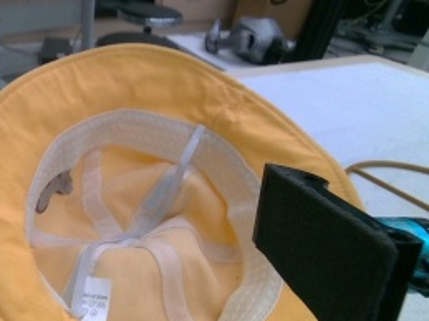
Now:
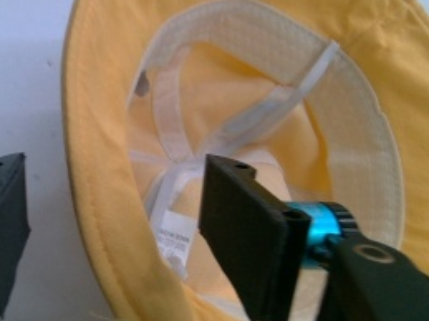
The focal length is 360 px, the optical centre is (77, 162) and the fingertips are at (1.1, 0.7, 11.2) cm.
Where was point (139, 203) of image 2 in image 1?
[29, 259]
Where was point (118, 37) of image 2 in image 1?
[9, 152]
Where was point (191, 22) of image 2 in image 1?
[84, 133]
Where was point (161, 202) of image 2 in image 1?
[82, 272]
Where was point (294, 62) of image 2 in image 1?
[178, 145]
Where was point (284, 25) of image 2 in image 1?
[161, 121]
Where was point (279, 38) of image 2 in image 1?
[161, 131]
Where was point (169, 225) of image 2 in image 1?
[90, 289]
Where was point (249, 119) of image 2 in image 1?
[158, 195]
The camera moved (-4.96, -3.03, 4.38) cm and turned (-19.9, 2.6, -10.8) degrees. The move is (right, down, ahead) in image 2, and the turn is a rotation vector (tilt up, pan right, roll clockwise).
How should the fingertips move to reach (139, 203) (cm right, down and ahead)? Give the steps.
Match in image 1: (29, 259)
Lens distortion: small
With the camera's turn undone = (29, 259) rotated by (19.9, -2.6, 10.8) degrees = (8, 121)
Parallax in x = 8 − 139 = -131 px
Pixels from centre = 8 − 77 = -69 px
Depth = (focal length × move right − pixels from centre × move ahead) ÷ parallax = (360 × (-4.96) − (-69) × 4.38) ÷ (-131) = (-1785.6 − (-302.22)) ÷ (-131) = -1483.38 ÷ (-131) = 11.3 cm
Right of the camera = (x − centre x) × depth ÷ focal length = (139 − 77) × 11.3 ÷ 360 = 1.9 cm
Down from the camera = (y − centre y) × depth ÷ focal length = (203 − 162) × 11.3 ÷ 360 = 1.3 cm
From the fingertips = (right, down, depth) − fingertips = (1.9, 1.3, 11.3) − (1.1, 0.7, 11.2) = (0.8, 0.6, 0.1) cm
Is that point where the fingertips would close? yes
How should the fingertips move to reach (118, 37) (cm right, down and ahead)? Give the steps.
Match in image 1: (9, 152)
Lens distortion: small
With the camera's turn undone = (9, 152) rotated by (19.9, -2.6, 10.8) degrees = (2, 4)
Parallax in x = 2 − 118 = -116 px
Pixels from centre = 2 − 77 = -75 px
Depth = (focal length × move right − pixels from centre × move ahead) ÷ parallax = (360 × (-4.96) − (-75) × 4.38) ÷ (-116) = (-1785.6 − (-328.5)) ÷ (-116) = -1457.1 ÷ (-116) = 12.6 cm
Right of the camera = (x − centre x) × depth ÷ focal length = (118 − 77) × 12.6 ÷ 360 = 1.4 cm
Down from the camera = (y − centre y) × depth ÷ focal length = (37 − 162) × 12.6 ÷ 360 = -4.4 cm
From the fingertips = (right, down, depth) − fingertips = (1.4, -4.4, 12.6) − (1.1, 0.7, 11.2) = (0.3, -5.1, 1.4) cm
Is that point where the fingertips would close? no
